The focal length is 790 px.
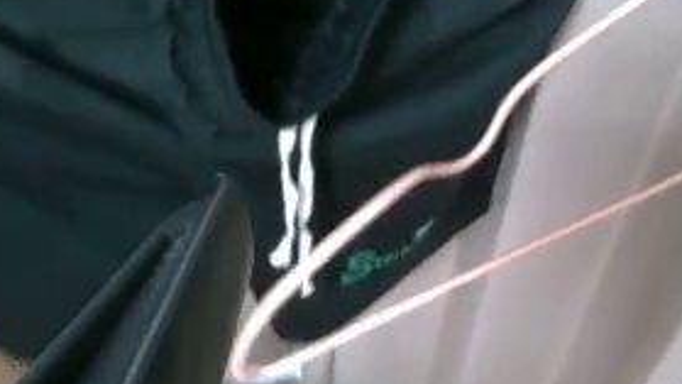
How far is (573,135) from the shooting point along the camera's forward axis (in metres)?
0.73

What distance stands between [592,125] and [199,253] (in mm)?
643

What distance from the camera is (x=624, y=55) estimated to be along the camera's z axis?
25.75 inches

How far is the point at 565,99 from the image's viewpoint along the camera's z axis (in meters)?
0.71

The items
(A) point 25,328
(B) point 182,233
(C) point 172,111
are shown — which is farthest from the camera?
(A) point 25,328

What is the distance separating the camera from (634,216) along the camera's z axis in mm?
769

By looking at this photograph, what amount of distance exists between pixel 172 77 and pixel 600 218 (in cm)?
49.4

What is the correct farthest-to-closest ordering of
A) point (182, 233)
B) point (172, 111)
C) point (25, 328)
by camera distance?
point (25, 328) > point (172, 111) > point (182, 233)

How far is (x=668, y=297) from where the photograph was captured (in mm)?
748

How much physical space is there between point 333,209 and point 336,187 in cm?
2.5

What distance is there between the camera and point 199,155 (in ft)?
1.65

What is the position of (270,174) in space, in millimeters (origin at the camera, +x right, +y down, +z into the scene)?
(-44, -11, 538)

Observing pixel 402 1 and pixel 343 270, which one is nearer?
pixel 402 1

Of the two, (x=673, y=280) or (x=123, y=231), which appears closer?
(x=123, y=231)

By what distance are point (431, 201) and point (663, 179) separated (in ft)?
0.80

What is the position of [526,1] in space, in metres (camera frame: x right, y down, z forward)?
(0.126, -0.129, 0.532)

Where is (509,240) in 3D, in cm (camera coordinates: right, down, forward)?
(18.1, 5.2, 83.4)

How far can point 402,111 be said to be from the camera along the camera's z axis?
551 millimetres

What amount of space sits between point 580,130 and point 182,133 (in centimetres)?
39.4

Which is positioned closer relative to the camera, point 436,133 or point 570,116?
point 436,133

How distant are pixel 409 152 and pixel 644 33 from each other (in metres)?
0.23

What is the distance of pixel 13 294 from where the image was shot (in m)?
0.59

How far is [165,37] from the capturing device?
1.463ft
